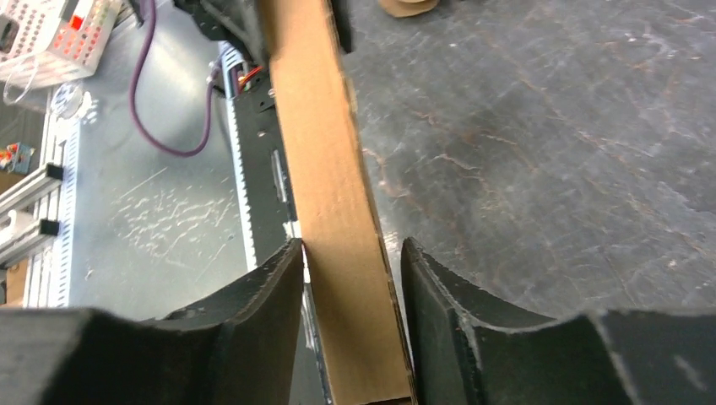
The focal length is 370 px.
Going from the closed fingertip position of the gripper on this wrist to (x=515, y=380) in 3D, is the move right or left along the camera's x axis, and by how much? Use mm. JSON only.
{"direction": "right", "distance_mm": 24}

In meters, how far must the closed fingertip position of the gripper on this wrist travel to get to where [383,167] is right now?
0.231

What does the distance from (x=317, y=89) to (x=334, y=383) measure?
11.4cm

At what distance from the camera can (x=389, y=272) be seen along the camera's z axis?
0.133 m

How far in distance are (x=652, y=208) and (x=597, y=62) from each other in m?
0.133

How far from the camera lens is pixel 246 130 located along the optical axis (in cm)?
46.9

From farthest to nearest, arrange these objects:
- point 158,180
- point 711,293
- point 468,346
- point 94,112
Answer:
point 94,112
point 158,180
point 711,293
point 468,346

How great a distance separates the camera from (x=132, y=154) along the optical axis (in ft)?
1.873

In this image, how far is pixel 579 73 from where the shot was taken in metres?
0.313

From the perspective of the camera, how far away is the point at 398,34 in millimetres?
410

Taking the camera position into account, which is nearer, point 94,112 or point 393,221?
point 393,221

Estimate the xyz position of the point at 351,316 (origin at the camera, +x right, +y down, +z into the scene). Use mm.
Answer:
(-2, 41, 132)

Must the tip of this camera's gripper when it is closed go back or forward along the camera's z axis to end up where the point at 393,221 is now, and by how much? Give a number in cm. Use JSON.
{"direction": "forward", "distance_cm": 20.2}

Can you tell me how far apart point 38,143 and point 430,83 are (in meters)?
0.807

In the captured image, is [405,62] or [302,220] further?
[405,62]

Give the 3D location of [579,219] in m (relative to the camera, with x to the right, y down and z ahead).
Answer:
(0.175, 0.013, 0.284)

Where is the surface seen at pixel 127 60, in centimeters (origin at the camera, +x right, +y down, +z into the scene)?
(-42.1, -26.4, 66.4)

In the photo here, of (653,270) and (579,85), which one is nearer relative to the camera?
(653,270)

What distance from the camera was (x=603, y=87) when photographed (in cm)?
30.2

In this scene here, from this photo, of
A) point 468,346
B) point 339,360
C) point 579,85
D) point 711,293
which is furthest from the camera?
point 579,85

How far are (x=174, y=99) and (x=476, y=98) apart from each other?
456mm

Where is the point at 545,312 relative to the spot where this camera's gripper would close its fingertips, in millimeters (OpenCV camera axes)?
(146, 67, 128)

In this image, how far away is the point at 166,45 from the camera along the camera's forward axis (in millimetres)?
617

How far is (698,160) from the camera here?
0.261 m

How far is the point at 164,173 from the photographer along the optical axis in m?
0.523

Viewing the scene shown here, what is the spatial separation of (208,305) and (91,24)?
0.852 metres

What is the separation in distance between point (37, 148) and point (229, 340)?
36.28 inches
